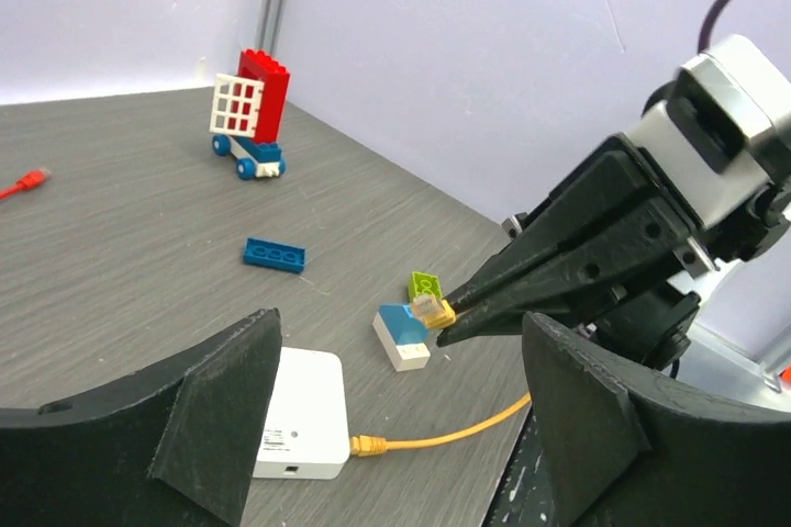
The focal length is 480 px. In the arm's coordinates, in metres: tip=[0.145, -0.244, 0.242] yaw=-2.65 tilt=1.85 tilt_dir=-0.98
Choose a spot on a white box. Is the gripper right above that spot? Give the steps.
White box: pixel (300, 422)
Going straight down, the gripper lands: below the image
Gap right in the image ≈ -0.010 m
Gap up in the image ≈ 0.112 m
Image right, in the arm's axes = (cos(yaw), sin(yaw)) = (cos(-2.65), sin(-2.65)) = (-0.882, -0.472)
Image up, in the arm's axes = (-sin(yaw), cos(yaw)) = (0.472, -0.882)
Move = gap right * image right + gap up * image up = -0.010 * (-0.882, -0.472) + 0.112 * (0.472, -0.882) = (0.062, -0.094) m
Target = tip + move = (0.145, -0.244) + (0.062, -0.094) = (0.207, -0.338) m
Length of the move = sqrt(0.062^2 + (-0.094)^2) = 0.113 m
Lined up (within 0.02 m)? 0.113 >= 0.02, so no
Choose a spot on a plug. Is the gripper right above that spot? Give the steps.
Plug: pixel (433, 313)
Going straight down, the gripper lands: below the image
Gap right in the image ≈ 0.023 m
Gap up in the image ≈ 0.045 m
Image right, in the arm's axes = (cos(yaw), sin(yaw)) = (cos(-2.65), sin(-2.65)) = (-0.882, -0.472)
Image up, in the arm's axes = (-sin(yaw), cos(yaw)) = (0.472, -0.882)
Move = gap right * image right + gap up * image up = 0.023 * (-0.882, -0.472) + 0.045 * (0.472, -0.882) = (0.001, -0.051) m
Target = tip + move = (0.145, -0.244) + (0.001, -0.051) = (0.146, -0.295) m
Length of the move = sqrt(0.001^2 + (-0.051)^2) = 0.051 m
Lined up (within 0.02 m)? 0.051 >= 0.02, so no
